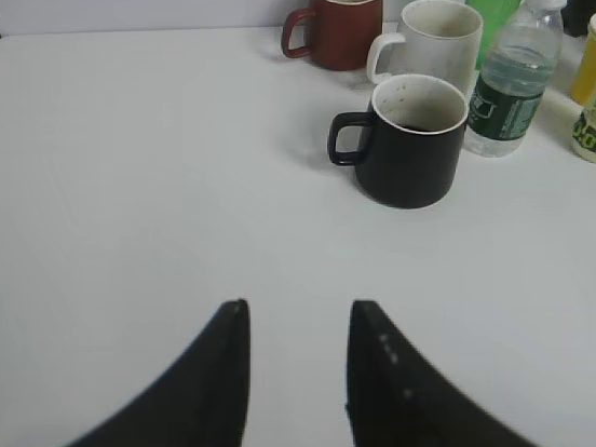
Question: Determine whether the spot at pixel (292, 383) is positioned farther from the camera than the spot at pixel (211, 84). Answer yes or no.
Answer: no

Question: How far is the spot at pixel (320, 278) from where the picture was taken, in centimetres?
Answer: around 42.2 cm

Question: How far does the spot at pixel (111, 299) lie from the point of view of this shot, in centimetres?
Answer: around 40.2 cm

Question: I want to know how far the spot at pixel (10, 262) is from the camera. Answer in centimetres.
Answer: around 42.1 cm

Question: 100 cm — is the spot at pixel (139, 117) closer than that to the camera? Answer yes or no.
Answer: yes

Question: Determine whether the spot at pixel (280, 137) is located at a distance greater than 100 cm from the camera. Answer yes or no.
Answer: no

